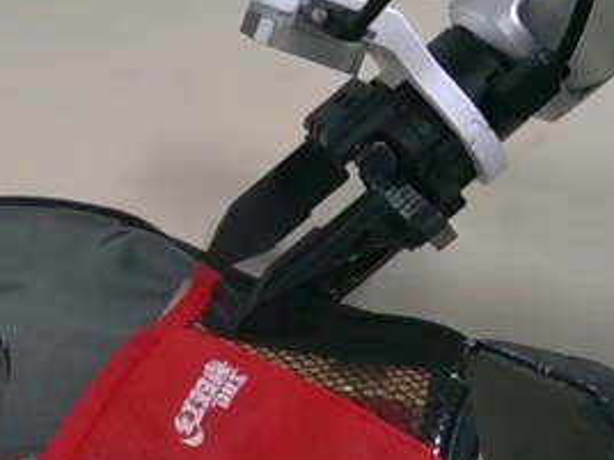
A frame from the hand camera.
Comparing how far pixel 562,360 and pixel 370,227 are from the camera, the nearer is pixel 562,360.
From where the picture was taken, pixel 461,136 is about 32cm away.
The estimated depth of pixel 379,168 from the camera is 33cm.
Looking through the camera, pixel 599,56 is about 34cm away.
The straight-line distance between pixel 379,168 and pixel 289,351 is 7cm.
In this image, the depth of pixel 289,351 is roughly 33cm.
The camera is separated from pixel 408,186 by 33cm.
